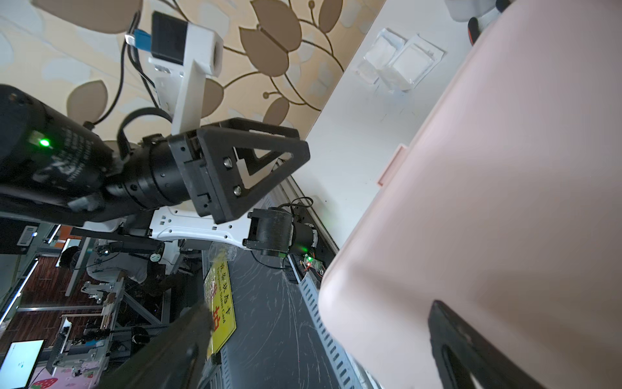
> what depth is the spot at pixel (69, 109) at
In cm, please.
46.4cm
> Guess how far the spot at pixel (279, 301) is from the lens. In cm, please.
51.8cm
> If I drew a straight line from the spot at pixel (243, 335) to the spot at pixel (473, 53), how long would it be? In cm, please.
69.9cm
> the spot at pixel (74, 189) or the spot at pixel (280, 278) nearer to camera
the spot at pixel (74, 189)
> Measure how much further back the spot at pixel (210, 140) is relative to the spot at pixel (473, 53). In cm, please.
4.2cm
